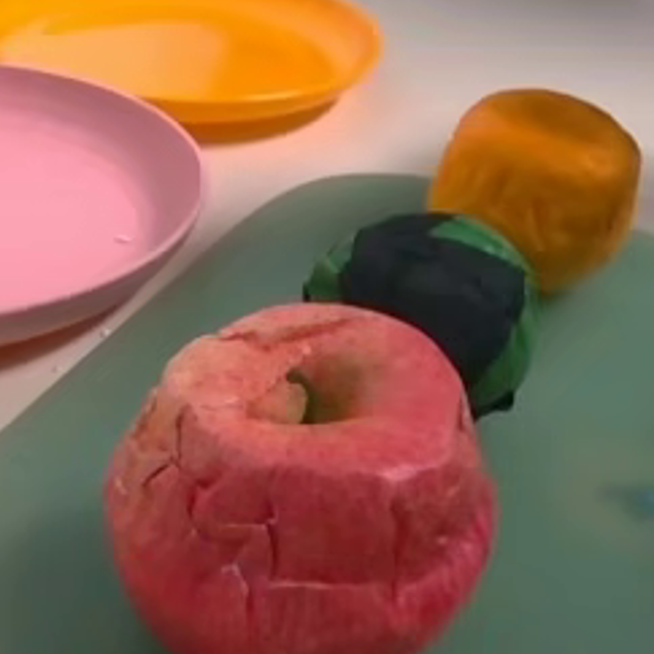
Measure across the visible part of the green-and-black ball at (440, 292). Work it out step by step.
Actual size ≈ 5.4 cm
Edge pixels: (357, 235), (531, 355)
Apparent size = √((531 - 357)² + (355 - 235)²) = 211 px
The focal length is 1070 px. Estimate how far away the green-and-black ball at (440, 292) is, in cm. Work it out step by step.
Depth = focal length × actual size / apparent size = 1070 × 5.4 / 211 = 27.4 cm
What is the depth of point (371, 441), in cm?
18.9
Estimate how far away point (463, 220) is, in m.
0.280
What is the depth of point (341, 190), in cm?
41.5
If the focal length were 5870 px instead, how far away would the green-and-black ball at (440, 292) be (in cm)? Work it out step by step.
Depth = focal length × actual size / apparent size = 5870 × 5.4 / 211 = 150.2 cm
